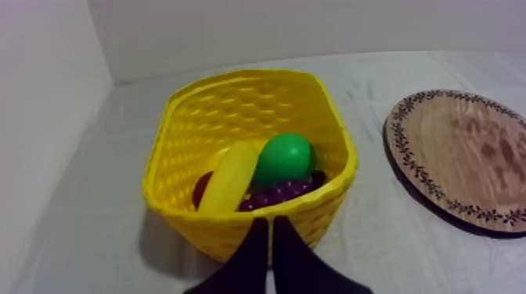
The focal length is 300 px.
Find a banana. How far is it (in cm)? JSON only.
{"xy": [229, 179], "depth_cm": 30.7}
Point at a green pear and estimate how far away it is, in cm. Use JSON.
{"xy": [283, 159], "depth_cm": 32.2}
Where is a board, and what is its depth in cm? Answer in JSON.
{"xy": [470, 160], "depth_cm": 33.9}
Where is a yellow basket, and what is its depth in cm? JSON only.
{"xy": [317, 216], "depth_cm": 23.5}
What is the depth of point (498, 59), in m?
0.585
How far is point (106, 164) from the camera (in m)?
0.451
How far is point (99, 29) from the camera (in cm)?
57.2
